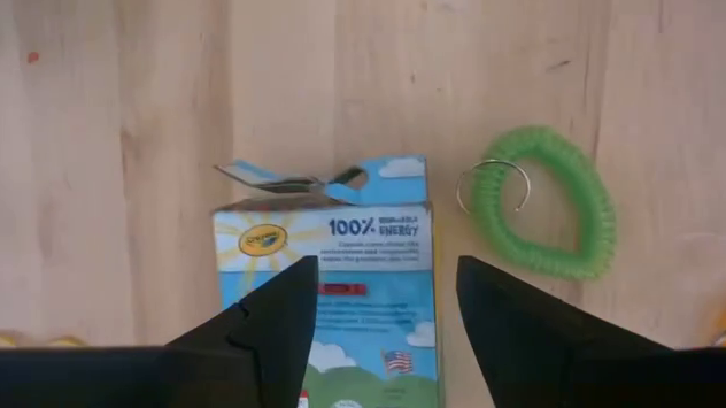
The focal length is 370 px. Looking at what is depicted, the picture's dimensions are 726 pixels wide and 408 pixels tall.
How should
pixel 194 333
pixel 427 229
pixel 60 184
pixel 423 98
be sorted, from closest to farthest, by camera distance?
pixel 194 333 < pixel 427 229 < pixel 423 98 < pixel 60 184

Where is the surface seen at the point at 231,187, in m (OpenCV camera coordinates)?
(-0.052, -0.006, 0.146)

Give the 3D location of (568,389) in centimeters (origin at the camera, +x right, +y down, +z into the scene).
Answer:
(3.5, 3.1, 6.2)

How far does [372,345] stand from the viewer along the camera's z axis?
0.112 metres

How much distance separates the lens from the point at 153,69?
0.476ft

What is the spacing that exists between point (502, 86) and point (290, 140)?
7.8 centimetres

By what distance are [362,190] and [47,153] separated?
0.144 m

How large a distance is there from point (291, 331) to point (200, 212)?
0.093 meters

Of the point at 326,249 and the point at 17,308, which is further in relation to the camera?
the point at 17,308

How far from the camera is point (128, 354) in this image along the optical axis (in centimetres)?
3.5

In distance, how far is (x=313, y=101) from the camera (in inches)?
5.39

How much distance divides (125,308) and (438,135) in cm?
15.1

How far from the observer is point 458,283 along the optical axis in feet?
0.355

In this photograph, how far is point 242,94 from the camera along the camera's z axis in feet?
0.462

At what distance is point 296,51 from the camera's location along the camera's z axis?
0.136 metres

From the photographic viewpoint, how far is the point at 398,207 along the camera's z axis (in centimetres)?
10.6

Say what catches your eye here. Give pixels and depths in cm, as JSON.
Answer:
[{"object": "blue-white crayon packet", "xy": [327, 295], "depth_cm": 11.1}]

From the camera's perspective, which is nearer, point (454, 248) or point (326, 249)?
point (326, 249)
